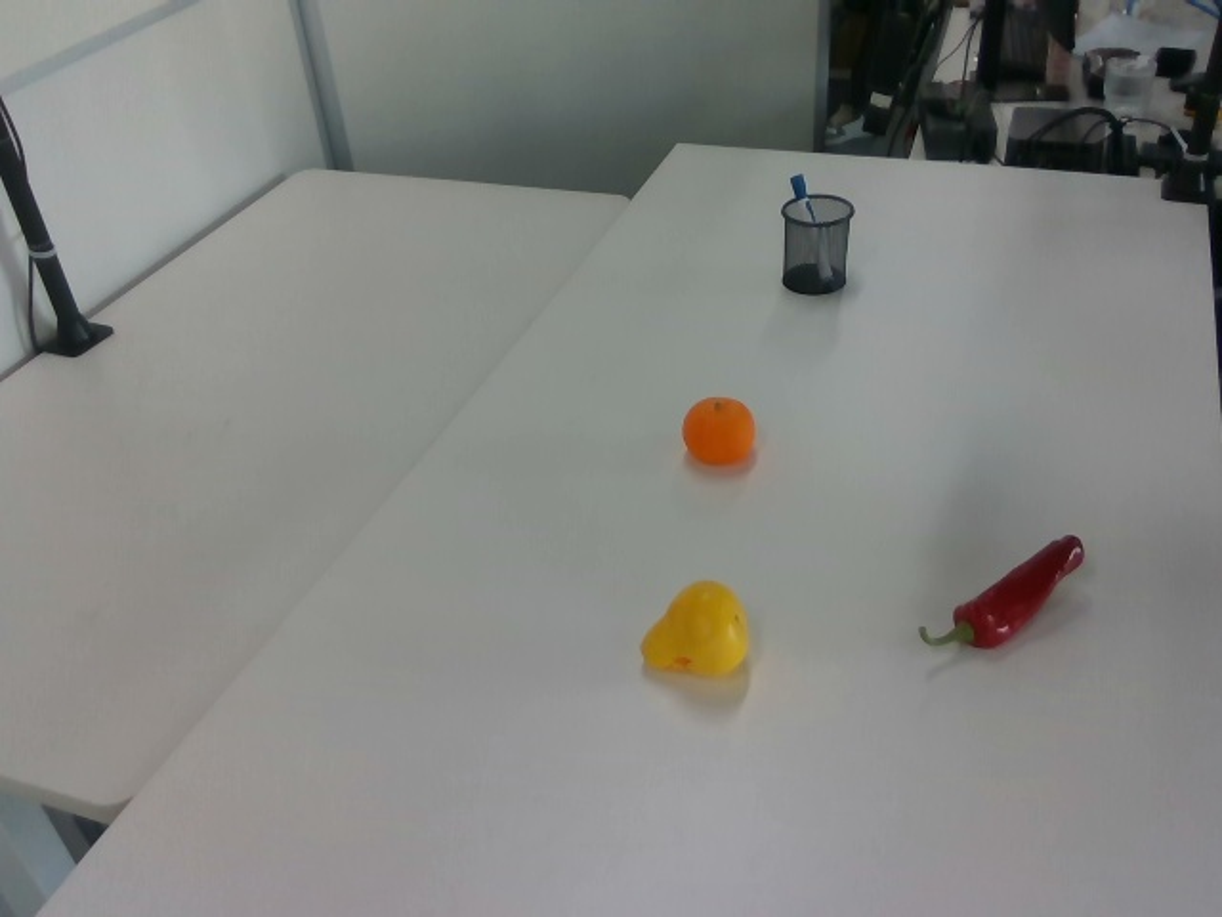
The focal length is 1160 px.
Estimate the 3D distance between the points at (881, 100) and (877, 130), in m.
0.026
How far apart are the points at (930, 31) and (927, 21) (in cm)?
0.9
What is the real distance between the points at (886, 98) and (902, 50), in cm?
4.7
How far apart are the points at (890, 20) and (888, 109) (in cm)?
7.9
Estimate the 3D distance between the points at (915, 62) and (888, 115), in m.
0.047
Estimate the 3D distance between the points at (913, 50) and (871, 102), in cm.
5.3
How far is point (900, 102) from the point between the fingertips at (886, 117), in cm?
4.4
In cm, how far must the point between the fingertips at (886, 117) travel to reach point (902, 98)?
4.4
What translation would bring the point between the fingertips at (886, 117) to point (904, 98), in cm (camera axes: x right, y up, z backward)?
2.3, 2.6, -2.8
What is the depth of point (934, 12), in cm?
99.5
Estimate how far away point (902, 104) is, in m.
1.077
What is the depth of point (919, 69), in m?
1.055
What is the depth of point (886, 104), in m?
0.984
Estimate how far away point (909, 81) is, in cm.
106.4
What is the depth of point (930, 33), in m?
0.972
